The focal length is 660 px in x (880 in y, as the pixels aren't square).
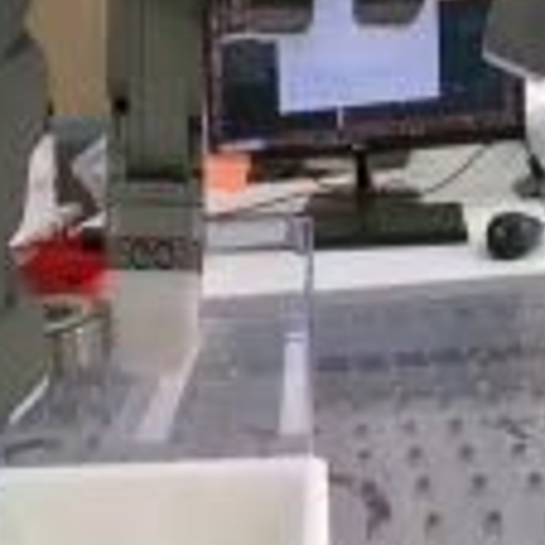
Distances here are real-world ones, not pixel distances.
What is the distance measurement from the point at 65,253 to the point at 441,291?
531mm

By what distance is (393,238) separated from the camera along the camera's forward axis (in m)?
0.944

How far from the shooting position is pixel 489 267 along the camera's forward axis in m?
0.818

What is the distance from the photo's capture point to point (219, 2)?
3.779 ft

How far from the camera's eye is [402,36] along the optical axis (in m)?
1.099

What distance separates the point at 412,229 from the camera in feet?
3.094

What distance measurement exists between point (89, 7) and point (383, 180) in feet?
5.829

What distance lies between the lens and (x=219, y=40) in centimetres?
115.4

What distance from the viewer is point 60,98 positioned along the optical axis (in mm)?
2702

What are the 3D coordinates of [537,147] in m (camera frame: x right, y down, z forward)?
(0.457, -0.163, 1.158)

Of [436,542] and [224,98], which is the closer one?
[436,542]

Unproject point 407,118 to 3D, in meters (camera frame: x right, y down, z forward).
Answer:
(0.223, -0.193, 1.105)

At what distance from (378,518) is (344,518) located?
1.4 cm

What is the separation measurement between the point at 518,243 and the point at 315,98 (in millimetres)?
428

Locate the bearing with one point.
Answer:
[74, 335]

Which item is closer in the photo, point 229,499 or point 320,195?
point 229,499

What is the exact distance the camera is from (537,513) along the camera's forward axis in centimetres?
27.4
